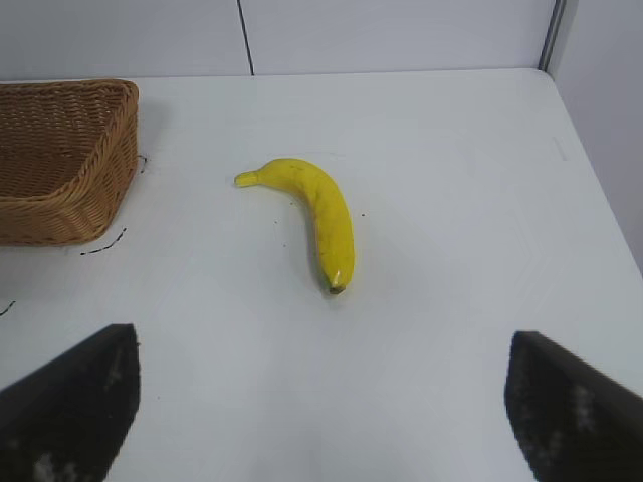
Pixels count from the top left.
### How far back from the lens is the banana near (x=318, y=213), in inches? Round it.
The camera is 18 inches from the banana near (x=318, y=213).

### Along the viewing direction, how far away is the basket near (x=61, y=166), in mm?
Roughly 574 millimetres.

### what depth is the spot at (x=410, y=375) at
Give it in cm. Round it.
The spot at (x=410, y=375) sits about 38 centimetres away.

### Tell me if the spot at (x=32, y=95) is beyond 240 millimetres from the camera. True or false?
True

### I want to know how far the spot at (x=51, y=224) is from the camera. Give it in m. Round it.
Close to 0.44 metres.

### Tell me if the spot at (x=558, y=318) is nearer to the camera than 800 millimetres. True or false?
True

